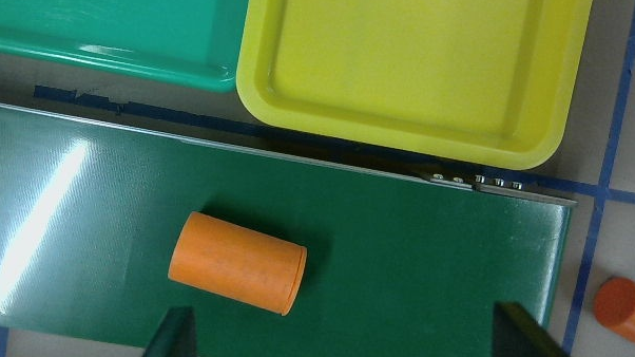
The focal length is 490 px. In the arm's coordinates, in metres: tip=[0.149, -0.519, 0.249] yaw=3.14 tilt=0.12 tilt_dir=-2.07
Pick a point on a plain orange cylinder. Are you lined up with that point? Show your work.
Plain orange cylinder: pixel (225, 259)
Spot straight below the gripper: (307, 220)
Error right in the picture ~ -0.055 m
Error up in the picture ~ -0.019 m
Picture right, in the arm's axes = (cos(yaw), sin(yaw)) = (cos(3.14), sin(3.14)) = (-1.000, 0.002)
Picture up, in the arm's axes = (-sin(yaw), cos(yaw)) = (-0.002, -1.000)
Move = error right * picture right + error up * picture up = -0.055 * (-1.000, 0.002) + (-0.019) * (-0.002, -1.000) = (0.055, 0.019) m
New position = tip + move = (0.149, -0.519) + (0.055, 0.019) = (0.204, -0.500) m
Distance to move = sqrt(0.055**2 + 0.019**2) = 0.058 m
Lined up (within 0.02 m)? 0.058 >= 0.02, so no
